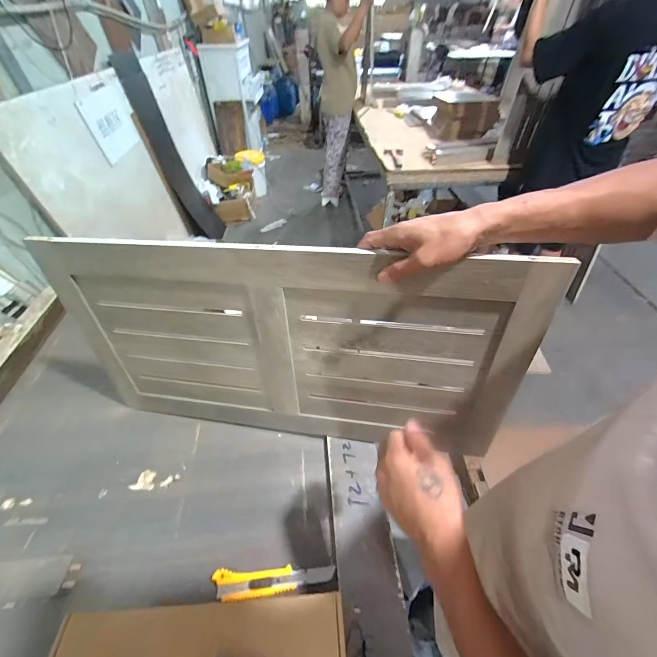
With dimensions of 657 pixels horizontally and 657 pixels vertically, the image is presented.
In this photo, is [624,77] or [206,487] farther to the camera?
[624,77]

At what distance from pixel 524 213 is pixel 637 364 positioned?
1.90 metres

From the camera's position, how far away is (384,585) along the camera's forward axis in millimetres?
461

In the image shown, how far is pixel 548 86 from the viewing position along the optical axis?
1213 mm

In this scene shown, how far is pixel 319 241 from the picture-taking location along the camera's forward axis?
285.3cm

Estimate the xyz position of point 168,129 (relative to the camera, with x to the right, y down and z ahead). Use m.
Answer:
(-1.187, -1.479, 2.243)

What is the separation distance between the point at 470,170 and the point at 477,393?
143.4cm

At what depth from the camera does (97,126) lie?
5.093 feet

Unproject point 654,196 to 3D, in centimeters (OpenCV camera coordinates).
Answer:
(33.1, -13.4, 30.7)

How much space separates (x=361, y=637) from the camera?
418 millimetres

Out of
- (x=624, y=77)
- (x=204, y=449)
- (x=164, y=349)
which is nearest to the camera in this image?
(x=164, y=349)

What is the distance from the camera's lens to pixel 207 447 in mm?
618

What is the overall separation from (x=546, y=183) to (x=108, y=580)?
222.9cm

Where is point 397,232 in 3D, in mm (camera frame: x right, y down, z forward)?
(79, -110, 345)

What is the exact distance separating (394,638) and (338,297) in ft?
1.58

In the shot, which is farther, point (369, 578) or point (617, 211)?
point (369, 578)

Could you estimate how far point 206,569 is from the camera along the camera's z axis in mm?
480

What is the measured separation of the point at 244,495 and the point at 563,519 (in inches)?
19.61

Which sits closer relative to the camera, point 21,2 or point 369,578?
point 369,578

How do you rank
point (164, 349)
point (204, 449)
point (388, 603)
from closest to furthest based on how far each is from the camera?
point (388, 603) < point (164, 349) < point (204, 449)

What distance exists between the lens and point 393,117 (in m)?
2.23

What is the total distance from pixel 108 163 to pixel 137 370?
5.119ft

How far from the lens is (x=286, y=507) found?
0.55m
